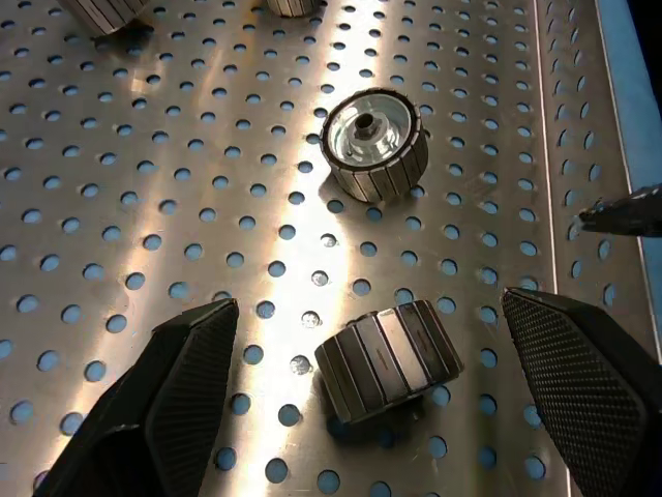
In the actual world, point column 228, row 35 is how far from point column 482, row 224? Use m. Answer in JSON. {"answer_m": 0.150}
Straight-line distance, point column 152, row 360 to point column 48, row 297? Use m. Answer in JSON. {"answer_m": 0.090}
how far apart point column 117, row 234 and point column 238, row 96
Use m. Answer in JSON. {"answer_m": 0.080}
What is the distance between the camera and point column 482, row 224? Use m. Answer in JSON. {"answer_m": 0.155}
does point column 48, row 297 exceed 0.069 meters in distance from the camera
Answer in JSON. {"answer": true}
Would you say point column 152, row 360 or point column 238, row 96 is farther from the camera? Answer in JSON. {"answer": "point column 238, row 96"}
